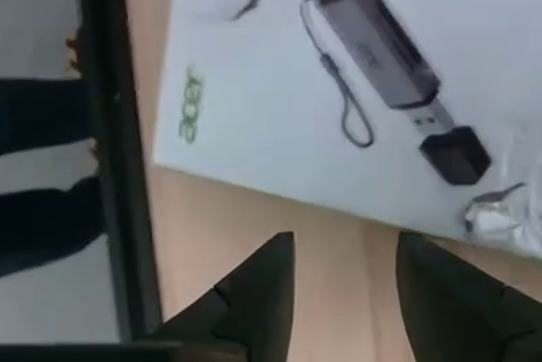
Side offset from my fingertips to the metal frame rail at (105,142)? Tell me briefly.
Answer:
Looks like 8.0 centimetres to the left.
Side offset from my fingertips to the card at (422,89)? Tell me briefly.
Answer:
Looks like 1.7 centimetres to the right.
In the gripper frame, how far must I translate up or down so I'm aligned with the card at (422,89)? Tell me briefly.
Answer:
It's 3.9 centimetres up.
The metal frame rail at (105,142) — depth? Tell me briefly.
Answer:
That's 14.8 centimetres.
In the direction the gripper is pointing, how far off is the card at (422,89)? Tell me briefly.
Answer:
I'd say 1.5 centimetres.
